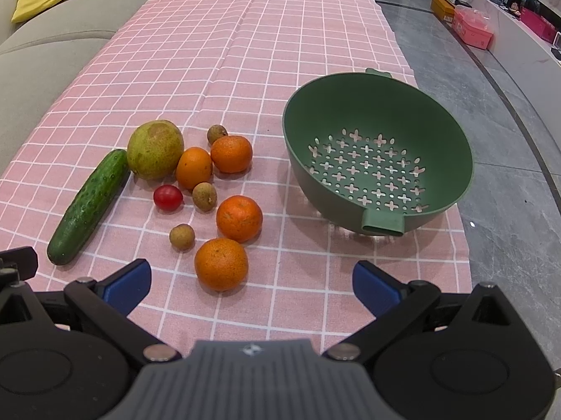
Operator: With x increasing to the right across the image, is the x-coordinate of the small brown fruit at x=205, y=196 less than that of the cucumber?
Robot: no
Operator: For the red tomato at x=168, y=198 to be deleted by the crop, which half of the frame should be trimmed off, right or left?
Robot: left
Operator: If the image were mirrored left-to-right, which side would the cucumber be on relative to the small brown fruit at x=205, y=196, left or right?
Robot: right
